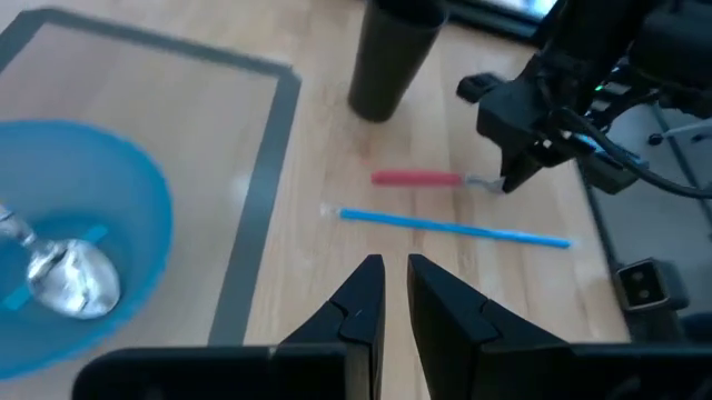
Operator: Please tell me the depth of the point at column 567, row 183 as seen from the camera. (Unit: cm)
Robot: about 45.3cm
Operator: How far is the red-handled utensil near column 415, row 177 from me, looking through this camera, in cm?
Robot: about 39.7cm
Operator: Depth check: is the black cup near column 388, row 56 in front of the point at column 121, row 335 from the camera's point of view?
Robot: no
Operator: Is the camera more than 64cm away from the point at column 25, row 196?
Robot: no
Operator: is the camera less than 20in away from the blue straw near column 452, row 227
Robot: yes
